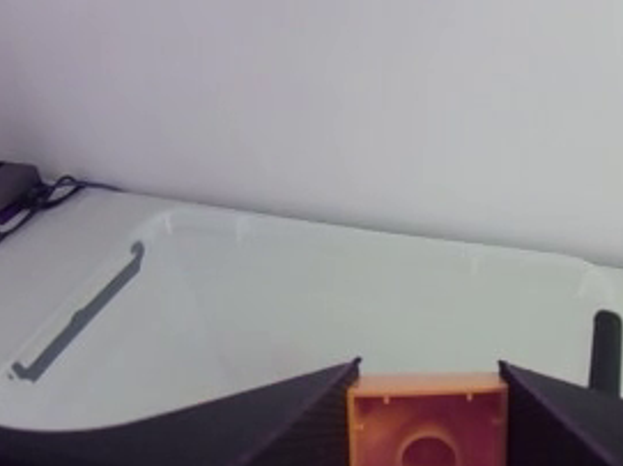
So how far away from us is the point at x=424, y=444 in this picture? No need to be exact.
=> 95 mm
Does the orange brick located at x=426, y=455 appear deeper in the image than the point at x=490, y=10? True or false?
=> False
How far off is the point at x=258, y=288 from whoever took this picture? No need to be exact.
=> 337 mm
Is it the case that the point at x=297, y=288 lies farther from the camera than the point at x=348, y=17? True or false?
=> False
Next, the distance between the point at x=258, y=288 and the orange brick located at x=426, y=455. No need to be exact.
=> 248 mm
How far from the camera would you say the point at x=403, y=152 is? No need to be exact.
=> 521 mm
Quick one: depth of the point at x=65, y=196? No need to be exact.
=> 839 mm
